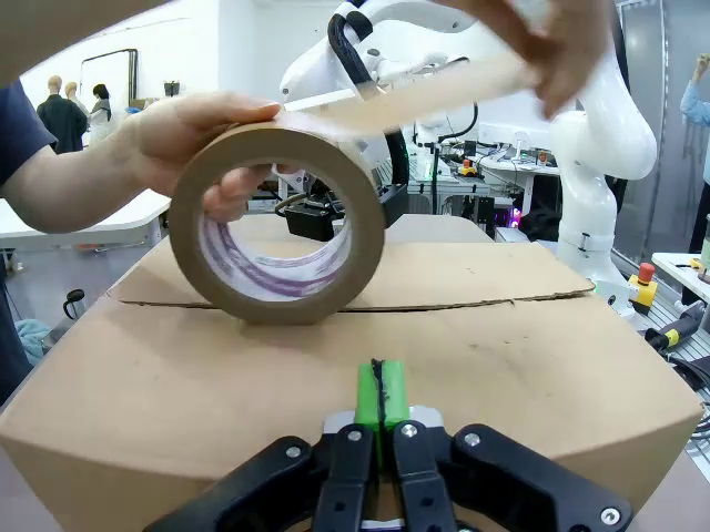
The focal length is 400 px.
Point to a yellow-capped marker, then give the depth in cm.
I can't spot any yellow-capped marker.
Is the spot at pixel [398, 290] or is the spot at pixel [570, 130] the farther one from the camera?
the spot at pixel [570, 130]
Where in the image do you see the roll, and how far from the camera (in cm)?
[277, 227], 75 cm
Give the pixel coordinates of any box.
[334, 356]
